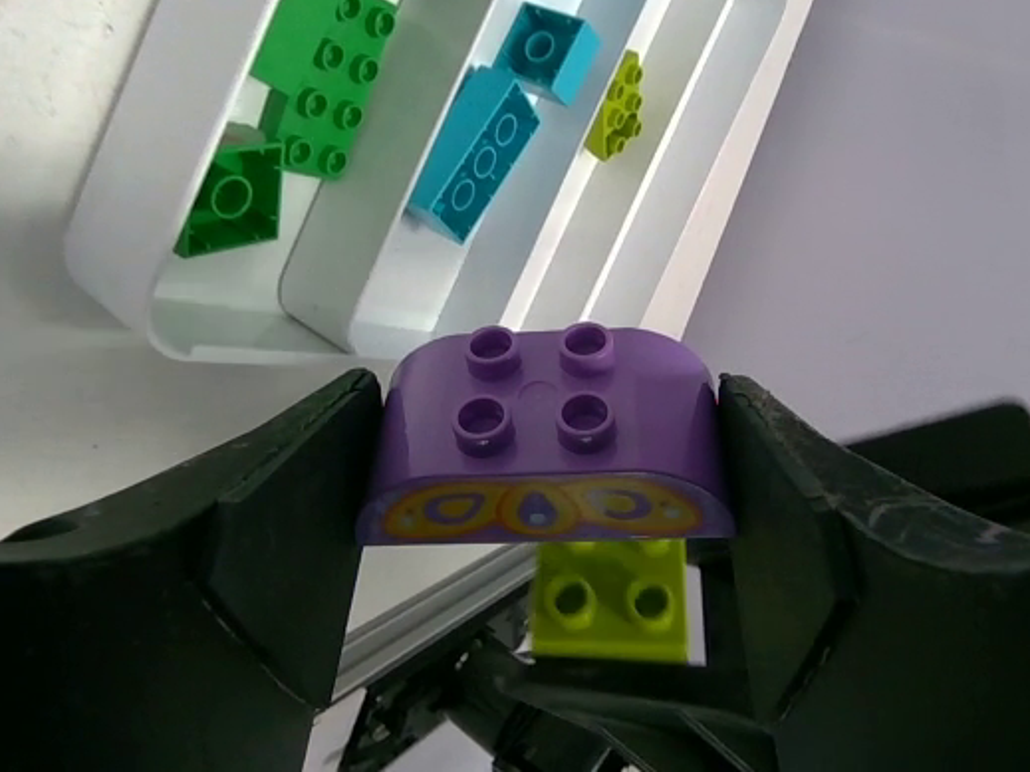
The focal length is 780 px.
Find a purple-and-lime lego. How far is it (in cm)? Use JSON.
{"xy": [576, 433], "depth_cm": 11.5}
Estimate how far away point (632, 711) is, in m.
0.164
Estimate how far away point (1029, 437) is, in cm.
17.9
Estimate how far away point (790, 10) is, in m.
0.594
